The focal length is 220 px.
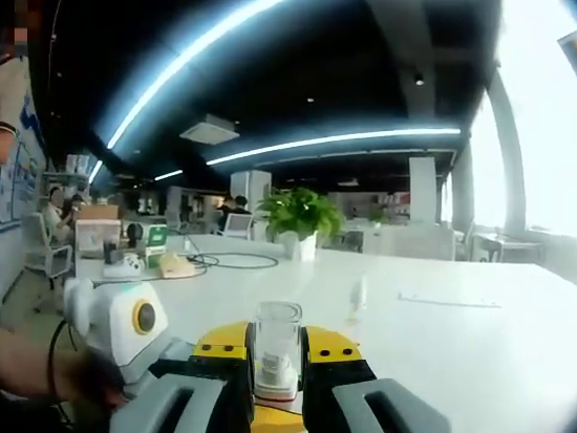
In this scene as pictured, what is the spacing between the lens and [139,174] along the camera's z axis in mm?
4853

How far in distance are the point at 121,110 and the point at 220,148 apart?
2.319 meters

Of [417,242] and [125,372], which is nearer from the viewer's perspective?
[125,372]

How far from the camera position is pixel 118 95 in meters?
2.209

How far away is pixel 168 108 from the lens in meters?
2.922

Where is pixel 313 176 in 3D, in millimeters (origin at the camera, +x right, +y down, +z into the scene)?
(606, -977, 5396)

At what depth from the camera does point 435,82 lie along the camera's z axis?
2016 mm

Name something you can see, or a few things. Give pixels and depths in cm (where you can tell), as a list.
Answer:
- worktop (444,328): 30.1 cm
- white table (465,318): 31.9 cm
- clear cover (276,347)

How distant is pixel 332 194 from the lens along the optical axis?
525.5 cm

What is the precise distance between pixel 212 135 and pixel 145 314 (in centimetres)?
425.7

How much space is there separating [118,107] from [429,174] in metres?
6.368

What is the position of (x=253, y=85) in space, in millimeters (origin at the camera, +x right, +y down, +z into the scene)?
(-467, -1770, 2611)

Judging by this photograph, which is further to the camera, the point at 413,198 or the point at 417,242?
the point at 413,198

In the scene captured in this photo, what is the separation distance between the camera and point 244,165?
5.415 metres

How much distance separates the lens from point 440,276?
648 mm

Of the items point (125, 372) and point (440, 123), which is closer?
point (125, 372)

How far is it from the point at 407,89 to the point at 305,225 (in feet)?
8.935

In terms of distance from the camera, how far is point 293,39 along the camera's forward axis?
5.838 ft
